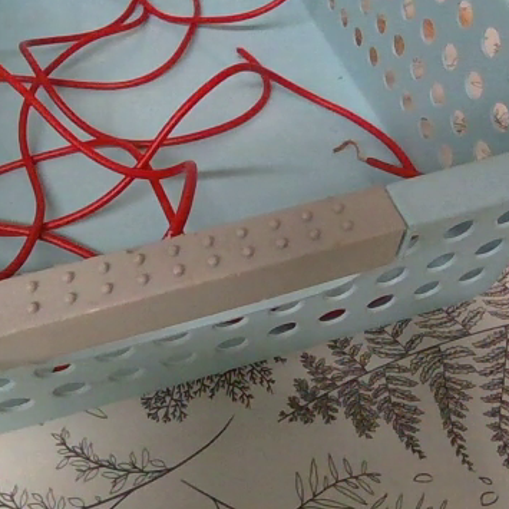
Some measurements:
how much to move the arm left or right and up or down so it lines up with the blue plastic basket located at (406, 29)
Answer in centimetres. right: 6.1 / up: 3.9
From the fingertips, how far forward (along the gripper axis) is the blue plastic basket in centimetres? 13.8
